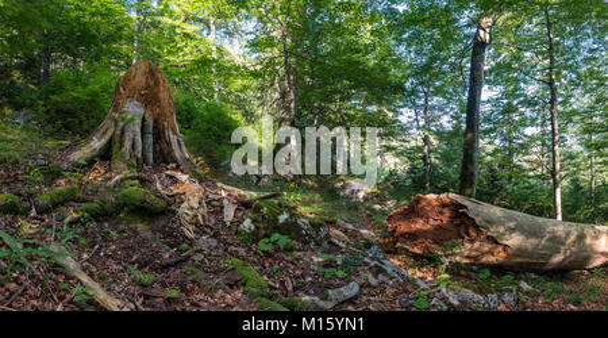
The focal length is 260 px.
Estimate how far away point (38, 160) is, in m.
4.41
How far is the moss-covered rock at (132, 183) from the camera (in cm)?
435.7
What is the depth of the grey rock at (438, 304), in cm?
348.2
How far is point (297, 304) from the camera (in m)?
2.94
